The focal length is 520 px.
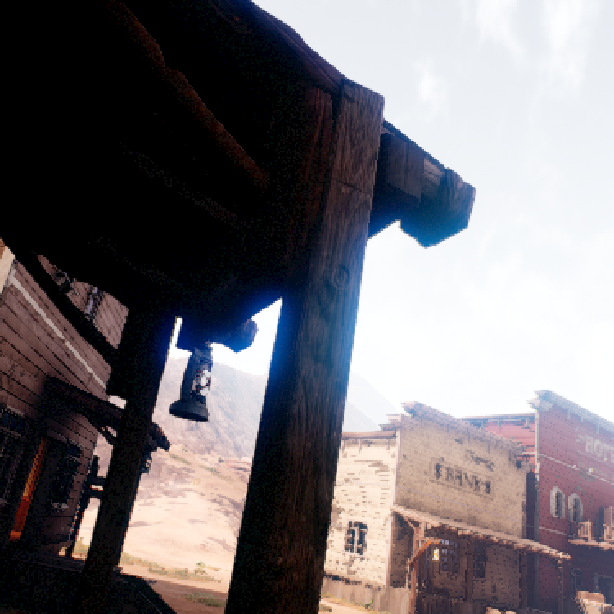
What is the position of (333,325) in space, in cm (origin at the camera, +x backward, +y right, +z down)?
(-132, 6, 5)

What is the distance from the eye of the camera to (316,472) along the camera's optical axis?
3.87ft

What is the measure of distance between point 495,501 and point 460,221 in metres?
28.8

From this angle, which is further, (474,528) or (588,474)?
(588,474)

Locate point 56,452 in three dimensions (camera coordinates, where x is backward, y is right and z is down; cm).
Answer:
(-1082, -547, 318)

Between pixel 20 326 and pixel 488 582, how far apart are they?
83.6 ft

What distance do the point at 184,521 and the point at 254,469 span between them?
38521mm

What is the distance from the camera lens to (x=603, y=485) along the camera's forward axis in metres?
34.8

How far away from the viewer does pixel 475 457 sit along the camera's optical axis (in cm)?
2697

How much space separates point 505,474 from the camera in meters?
28.2

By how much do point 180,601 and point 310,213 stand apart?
50.1ft

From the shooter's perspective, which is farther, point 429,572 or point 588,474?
point 588,474

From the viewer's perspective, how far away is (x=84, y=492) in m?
14.3

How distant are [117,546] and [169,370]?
72.6m

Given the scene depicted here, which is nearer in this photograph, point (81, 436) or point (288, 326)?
point (288, 326)

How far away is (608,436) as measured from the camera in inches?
1445

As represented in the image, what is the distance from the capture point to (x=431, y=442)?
82.3 ft

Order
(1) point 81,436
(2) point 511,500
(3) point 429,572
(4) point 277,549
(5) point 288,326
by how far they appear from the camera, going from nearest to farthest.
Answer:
(4) point 277,549
(5) point 288,326
(1) point 81,436
(3) point 429,572
(2) point 511,500

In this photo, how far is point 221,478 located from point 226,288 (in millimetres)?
49911

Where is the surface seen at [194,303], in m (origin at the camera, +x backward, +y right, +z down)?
(-3.35, -0.74, -0.02)

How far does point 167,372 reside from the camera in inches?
2837

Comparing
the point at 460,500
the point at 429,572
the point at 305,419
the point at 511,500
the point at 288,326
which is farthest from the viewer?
the point at 511,500

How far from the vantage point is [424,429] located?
2499 centimetres
